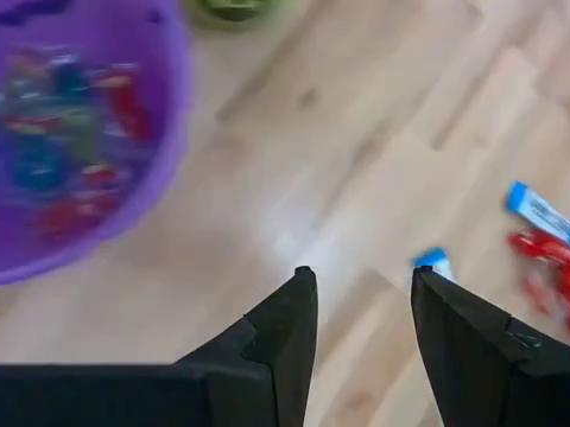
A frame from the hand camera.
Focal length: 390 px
Relative to where the gripper currently aims, the purple bucket at pixel <55, 141> lies 198 millimeters left and 16 millimeters up.
The forward distance from the fingertips along the approach axis to the purple bucket at pixel <55, 141> is 163 millimeters.
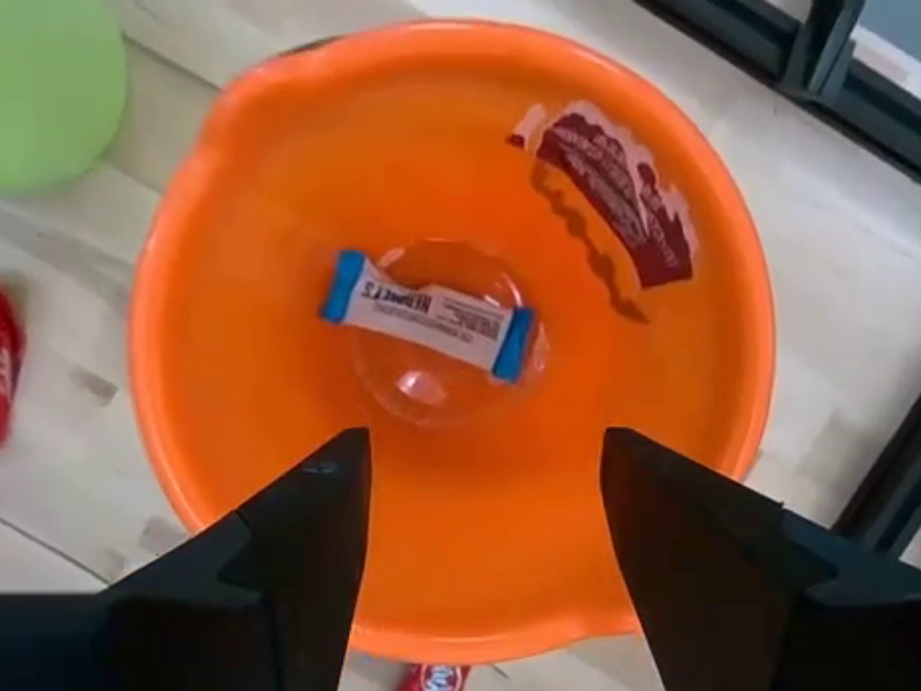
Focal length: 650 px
Relative to where the gripper currently aims, the red wrapper at pixel <616, 189> lies 43 millimeters right and 34 millimeters up.
The forward distance from the fingertips along the approach axis to the blue-and-white bar at pixel <429, 314> is 177 millimeters.
